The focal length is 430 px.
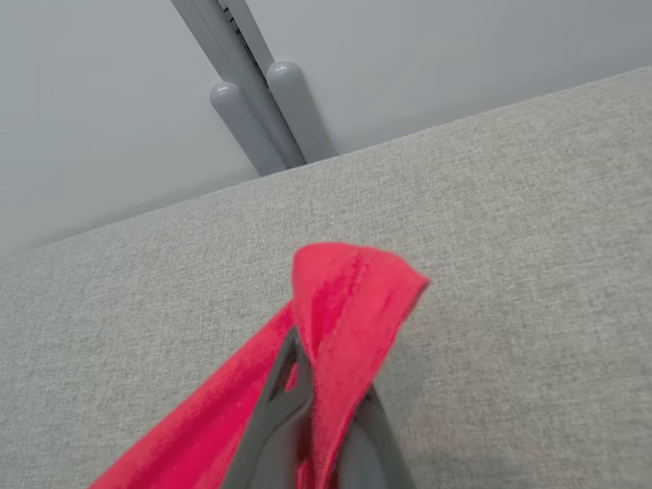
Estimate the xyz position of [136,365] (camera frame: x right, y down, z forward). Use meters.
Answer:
(-0.076, 0.049, 0.165)

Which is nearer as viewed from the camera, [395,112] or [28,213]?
[395,112]

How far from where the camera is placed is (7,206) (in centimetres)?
62.4

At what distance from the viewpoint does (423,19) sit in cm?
43.7

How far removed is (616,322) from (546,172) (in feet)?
0.204

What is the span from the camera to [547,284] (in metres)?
0.133

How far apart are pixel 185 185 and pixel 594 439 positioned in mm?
584

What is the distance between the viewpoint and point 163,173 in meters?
0.588

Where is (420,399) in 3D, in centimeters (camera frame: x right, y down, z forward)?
(2.8, 4.6, 12.2)

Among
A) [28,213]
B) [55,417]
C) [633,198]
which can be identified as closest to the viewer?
[633,198]

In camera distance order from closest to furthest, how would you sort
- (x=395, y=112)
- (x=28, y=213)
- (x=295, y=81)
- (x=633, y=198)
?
1. (x=633, y=198)
2. (x=295, y=81)
3. (x=395, y=112)
4. (x=28, y=213)

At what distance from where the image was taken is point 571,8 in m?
0.434

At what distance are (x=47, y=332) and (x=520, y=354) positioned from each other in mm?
208

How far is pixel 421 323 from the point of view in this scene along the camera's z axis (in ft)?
0.451

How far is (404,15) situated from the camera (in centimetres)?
43.4

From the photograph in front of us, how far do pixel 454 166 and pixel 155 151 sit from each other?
47.4 cm

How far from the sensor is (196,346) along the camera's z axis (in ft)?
0.526

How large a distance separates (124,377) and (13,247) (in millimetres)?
709

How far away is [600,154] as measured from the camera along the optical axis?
157mm

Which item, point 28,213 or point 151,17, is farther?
point 28,213

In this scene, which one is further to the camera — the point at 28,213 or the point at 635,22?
the point at 28,213

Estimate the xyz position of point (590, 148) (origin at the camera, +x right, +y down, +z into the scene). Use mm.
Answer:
(95, -34, 160)

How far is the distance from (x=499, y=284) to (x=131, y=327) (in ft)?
0.486
